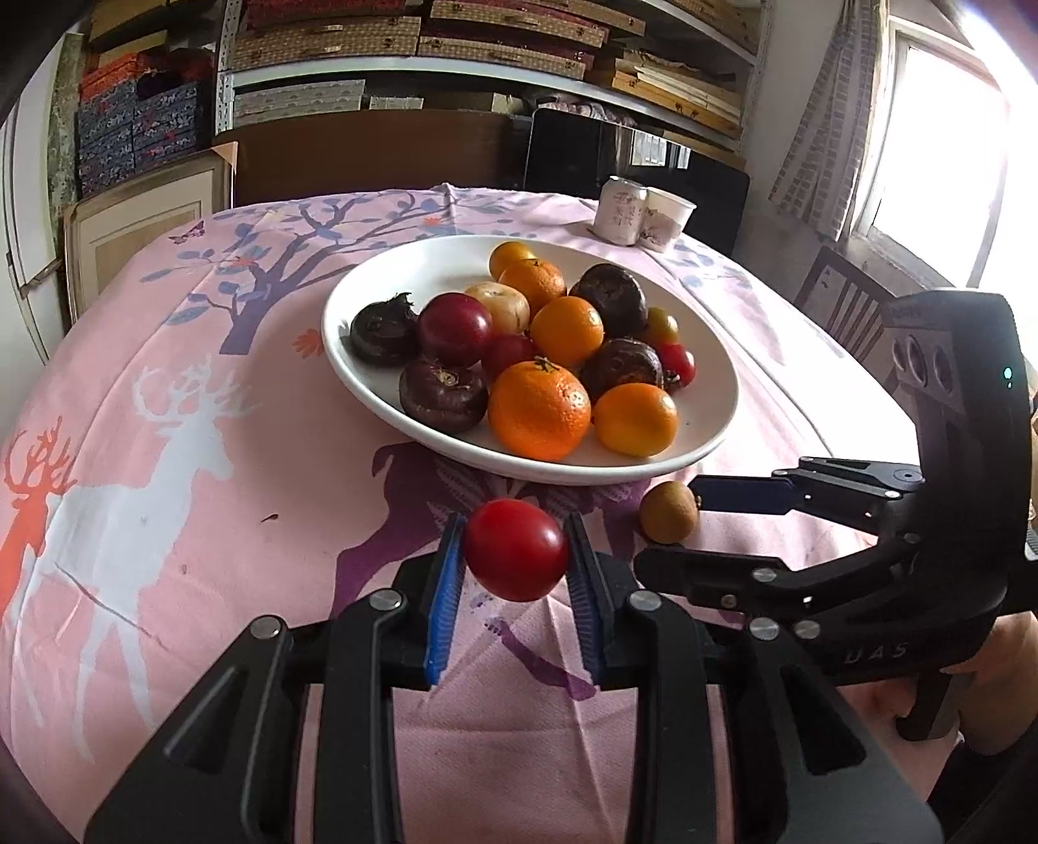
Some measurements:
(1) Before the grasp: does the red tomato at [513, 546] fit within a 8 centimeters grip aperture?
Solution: Yep.
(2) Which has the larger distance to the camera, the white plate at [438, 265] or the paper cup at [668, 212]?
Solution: The paper cup.
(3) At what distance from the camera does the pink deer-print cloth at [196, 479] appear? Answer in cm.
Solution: Roughly 14.5 centimeters.
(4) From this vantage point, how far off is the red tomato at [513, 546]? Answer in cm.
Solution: Roughly 10.3 centimeters.
